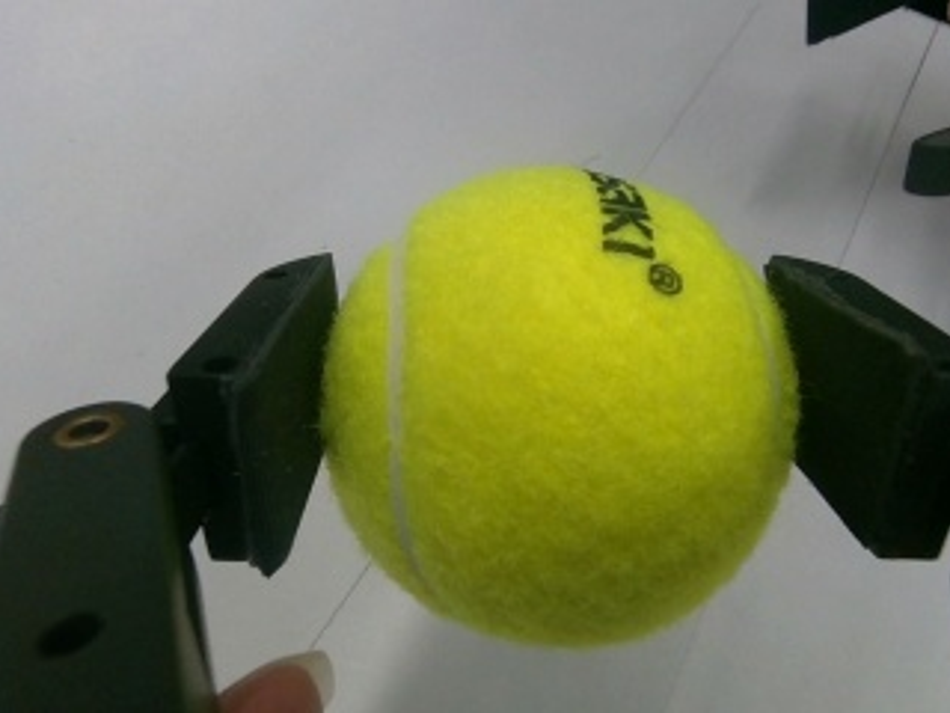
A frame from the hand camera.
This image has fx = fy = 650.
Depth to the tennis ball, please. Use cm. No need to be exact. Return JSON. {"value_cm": 8}
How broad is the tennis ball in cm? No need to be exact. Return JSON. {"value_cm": 7}
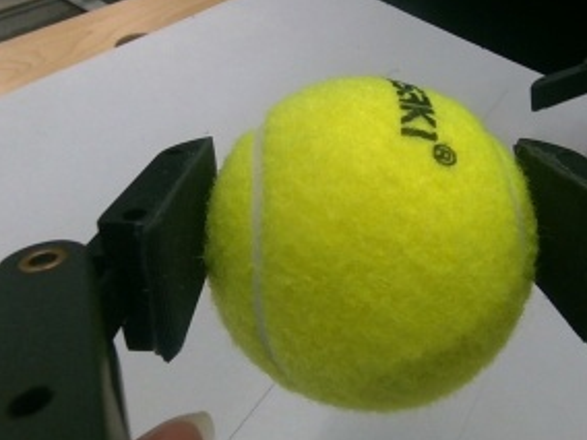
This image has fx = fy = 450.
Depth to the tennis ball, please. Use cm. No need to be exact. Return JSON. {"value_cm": 8}
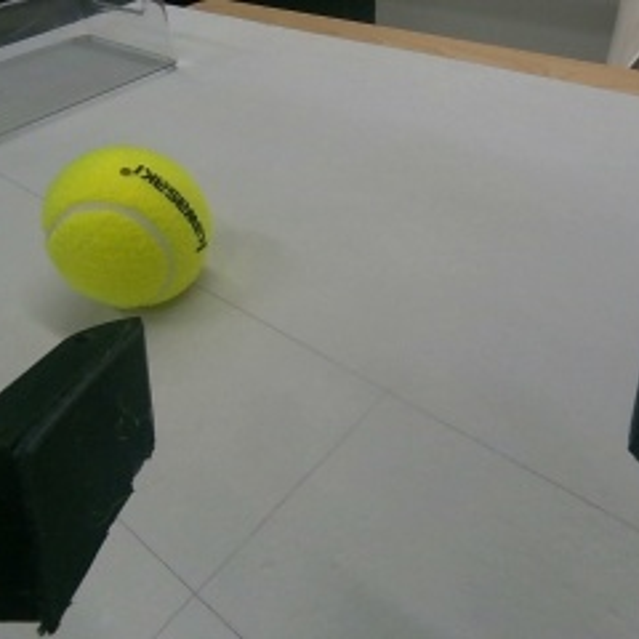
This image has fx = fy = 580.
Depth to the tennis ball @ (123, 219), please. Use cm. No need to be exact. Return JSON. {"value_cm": 21}
